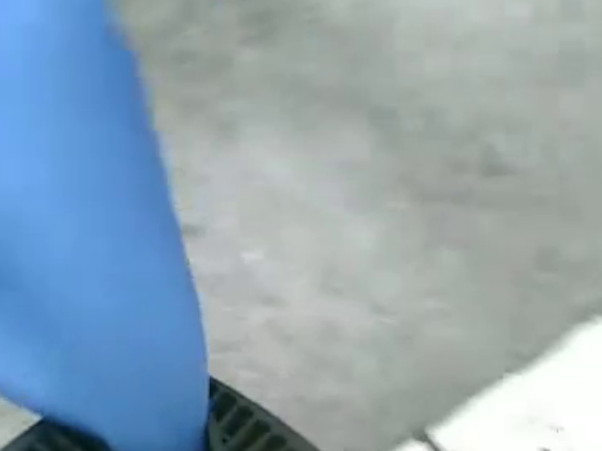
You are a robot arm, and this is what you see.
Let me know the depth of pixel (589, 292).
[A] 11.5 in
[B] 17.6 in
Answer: [A] 11.5 in
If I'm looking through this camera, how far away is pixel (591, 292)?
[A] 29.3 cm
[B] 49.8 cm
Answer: [A] 29.3 cm
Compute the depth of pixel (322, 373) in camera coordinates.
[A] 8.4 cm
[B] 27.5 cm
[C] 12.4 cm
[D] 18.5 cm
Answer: [B] 27.5 cm
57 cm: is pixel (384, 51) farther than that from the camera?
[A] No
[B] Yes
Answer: [A] No
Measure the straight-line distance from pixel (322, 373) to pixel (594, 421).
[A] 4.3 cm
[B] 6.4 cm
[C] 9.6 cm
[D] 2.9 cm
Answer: [C] 9.6 cm
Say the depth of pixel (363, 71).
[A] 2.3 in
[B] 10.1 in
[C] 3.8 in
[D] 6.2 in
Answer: [B] 10.1 in
